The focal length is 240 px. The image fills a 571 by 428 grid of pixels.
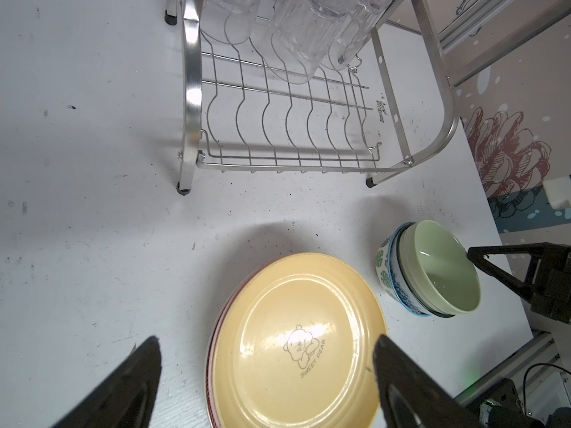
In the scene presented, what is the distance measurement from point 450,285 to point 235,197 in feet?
1.059

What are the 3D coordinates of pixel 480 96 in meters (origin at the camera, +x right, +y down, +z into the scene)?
(0.501, -0.285, 0.663)

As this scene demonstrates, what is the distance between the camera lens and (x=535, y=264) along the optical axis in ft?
0.993

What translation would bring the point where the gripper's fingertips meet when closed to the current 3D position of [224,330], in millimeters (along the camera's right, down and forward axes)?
(-49, 52, 127)

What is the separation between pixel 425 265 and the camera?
39.1 cm

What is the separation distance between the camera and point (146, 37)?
29.6cm

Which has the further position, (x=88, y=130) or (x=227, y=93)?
(x=227, y=93)

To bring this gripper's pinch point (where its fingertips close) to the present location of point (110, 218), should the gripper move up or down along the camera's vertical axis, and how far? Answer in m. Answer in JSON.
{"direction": "up", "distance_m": 0.045}

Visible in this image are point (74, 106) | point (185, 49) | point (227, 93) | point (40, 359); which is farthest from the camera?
point (227, 93)

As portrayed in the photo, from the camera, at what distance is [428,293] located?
301mm

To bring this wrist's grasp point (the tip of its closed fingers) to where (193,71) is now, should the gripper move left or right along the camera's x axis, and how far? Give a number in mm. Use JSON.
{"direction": "left", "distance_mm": 54}

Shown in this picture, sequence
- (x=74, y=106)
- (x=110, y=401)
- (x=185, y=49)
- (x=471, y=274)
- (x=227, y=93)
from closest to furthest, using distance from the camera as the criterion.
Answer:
(x=110, y=401) < (x=185, y=49) < (x=74, y=106) < (x=227, y=93) < (x=471, y=274)

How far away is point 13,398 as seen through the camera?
0.182 metres

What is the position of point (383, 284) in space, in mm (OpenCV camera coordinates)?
(137, 93, 359)

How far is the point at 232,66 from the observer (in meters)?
0.347

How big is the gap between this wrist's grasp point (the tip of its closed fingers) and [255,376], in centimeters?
19.0

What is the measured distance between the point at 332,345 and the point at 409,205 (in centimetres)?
29.8

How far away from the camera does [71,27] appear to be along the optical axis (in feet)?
0.842

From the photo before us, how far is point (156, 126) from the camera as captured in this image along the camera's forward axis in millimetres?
280

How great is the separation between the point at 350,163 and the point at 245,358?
31.8 cm

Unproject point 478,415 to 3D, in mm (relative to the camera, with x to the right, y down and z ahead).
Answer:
(305, 300, 418)

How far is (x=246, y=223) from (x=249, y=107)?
0.530 ft

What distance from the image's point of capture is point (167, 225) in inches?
10.35

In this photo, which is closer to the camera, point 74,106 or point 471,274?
point 74,106

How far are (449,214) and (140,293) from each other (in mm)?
567

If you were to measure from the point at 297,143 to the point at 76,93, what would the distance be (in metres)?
0.282
